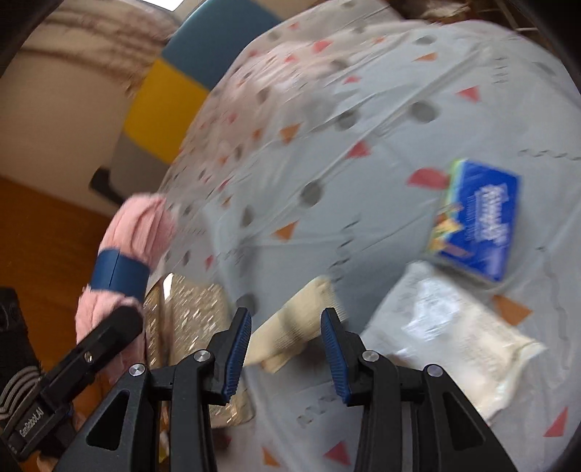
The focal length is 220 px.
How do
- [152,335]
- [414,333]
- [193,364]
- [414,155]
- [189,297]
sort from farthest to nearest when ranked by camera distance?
[189,297], [152,335], [414,155], [414,333], [193,364]

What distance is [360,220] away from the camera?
0.185 meters

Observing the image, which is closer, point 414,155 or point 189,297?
point 414,155

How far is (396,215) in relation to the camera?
0.161 meters

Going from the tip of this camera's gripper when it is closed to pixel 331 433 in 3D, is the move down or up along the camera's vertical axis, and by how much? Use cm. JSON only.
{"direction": "down", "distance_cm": 11.3}

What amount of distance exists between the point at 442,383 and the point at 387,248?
4.73 inches

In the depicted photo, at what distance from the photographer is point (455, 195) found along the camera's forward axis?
10.6 centimetres

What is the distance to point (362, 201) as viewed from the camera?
0.187m

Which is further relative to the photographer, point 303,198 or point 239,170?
point 239,170

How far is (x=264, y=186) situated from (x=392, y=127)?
17.6cm

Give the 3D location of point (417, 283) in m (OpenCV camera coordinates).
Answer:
(0.075, 0.017, 0.110)

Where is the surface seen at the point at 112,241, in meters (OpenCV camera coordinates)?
(-0.115, -0.008, 0.115)

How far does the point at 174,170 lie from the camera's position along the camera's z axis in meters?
0.791

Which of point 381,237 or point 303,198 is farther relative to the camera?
point 303,198

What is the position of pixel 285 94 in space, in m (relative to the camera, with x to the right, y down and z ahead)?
(0.000, -0.226, 0.259)

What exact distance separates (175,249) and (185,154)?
0.483 metres

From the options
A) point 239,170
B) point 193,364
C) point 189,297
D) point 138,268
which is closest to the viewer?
point 193,364

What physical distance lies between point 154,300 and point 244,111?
348 millimetres

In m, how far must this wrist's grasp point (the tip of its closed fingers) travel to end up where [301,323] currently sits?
0.026

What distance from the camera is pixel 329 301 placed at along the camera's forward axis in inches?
5.40

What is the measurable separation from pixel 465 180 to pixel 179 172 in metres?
0.832

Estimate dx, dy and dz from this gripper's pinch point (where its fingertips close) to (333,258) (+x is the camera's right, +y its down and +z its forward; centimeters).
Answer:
(4.2, -3.2, 6.5)

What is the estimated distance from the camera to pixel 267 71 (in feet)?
0.980

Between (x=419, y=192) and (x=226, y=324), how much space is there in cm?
24.0

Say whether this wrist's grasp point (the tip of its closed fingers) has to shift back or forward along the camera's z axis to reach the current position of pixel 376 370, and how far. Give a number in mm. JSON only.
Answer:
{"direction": "back", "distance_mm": 61}

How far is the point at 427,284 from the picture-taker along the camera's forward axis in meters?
0.106

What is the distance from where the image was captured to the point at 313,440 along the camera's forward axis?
14.4 centimetres
